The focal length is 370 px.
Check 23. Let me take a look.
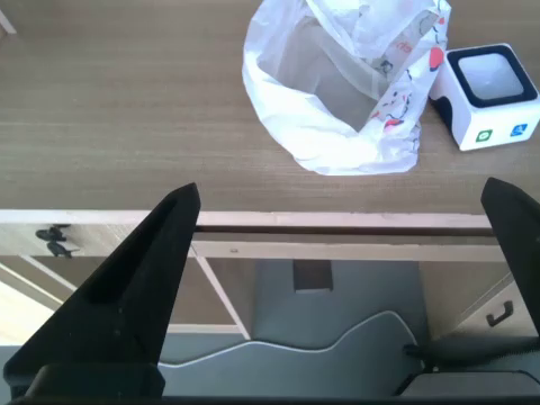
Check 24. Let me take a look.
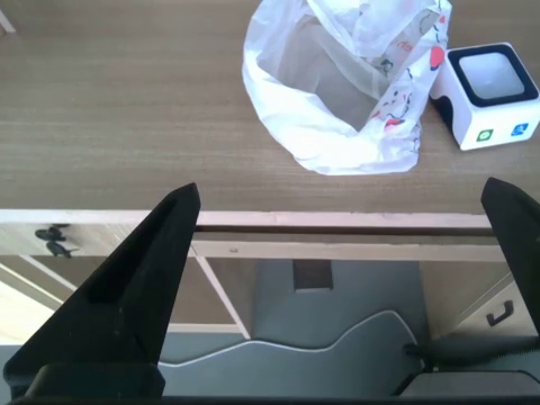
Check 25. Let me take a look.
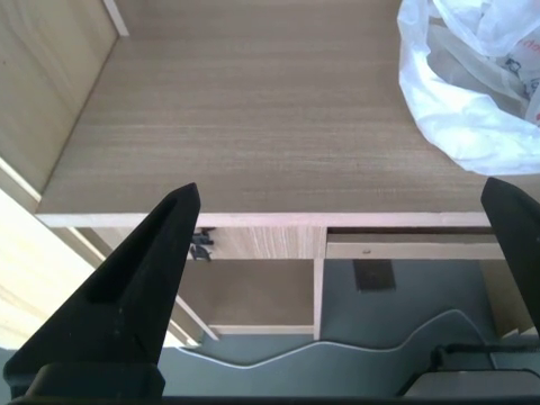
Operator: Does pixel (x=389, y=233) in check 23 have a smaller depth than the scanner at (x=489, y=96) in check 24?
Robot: no
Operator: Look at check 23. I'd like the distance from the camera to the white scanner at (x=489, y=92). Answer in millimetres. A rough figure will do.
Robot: 399 mm
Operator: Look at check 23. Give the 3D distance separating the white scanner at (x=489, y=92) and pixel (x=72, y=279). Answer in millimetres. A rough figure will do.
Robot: 749 mm
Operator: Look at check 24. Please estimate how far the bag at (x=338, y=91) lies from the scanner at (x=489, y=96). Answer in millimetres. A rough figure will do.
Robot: 184 mm
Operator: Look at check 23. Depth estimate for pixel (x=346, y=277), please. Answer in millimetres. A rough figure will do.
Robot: 1097 mm
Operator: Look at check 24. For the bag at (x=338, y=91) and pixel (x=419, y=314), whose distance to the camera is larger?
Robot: pixel (x=419, y=314)
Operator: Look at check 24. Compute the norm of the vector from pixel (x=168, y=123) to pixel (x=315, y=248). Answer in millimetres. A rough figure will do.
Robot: 251 mm
